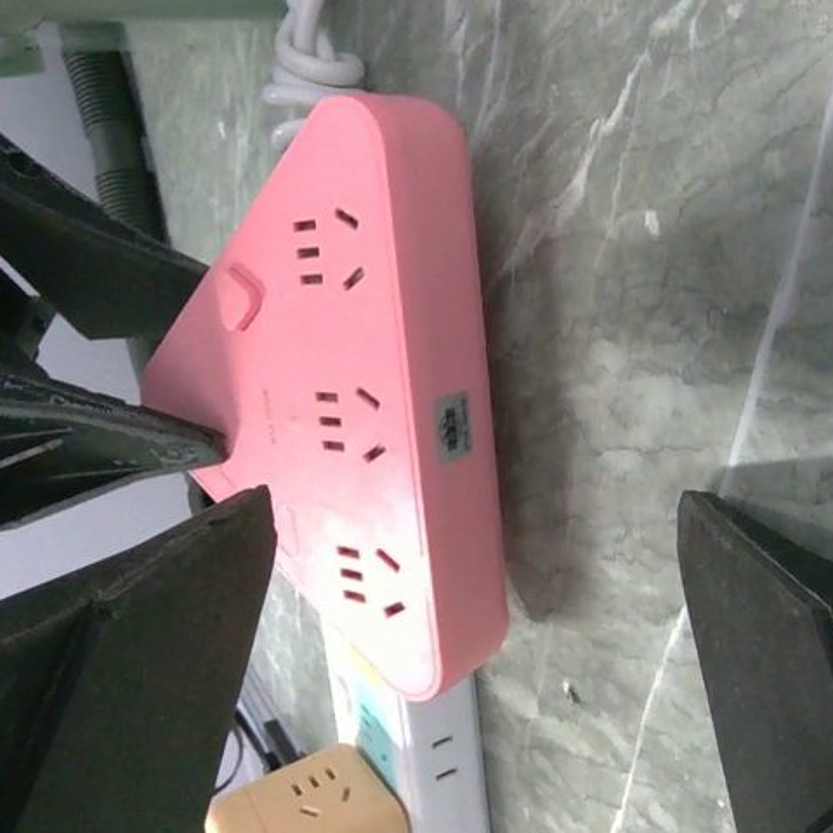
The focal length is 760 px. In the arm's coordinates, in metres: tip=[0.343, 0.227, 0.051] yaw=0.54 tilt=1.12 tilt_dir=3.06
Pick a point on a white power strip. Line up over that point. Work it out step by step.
White power strip: at (415, 738)
Going straight down, the gripper lands at: (636, 468)
Offset right in the picture ≈ -0.073 m
Offset up in the picture ≈ -0.117 m
Picture right, in the arm's axes = (cos(yaw), sin(yaw)) = (cos(0.54), sin(0.54)) = (0.858, 0.514)
Picture up, in the arm's axes = (-sin(yaw), cos(yaw)) = (-0.514, 0.858)
Move = offset right · picture right + offset up · picture up = -0.073 · (0.858, 0.514) + (-0.117) · (-0.514, 0.858) = (-0.002, -0.138) m
Target = tip + move = (0.343, 0.227) + (-0.002, -0.138) = (0.341, 0.089) m
Distance to move = √((-0.002)² + (-0.138)²) = 0.138 m
Lined up to begin with (within 0.02 m)? 0.138 ≥ 0.02, so no
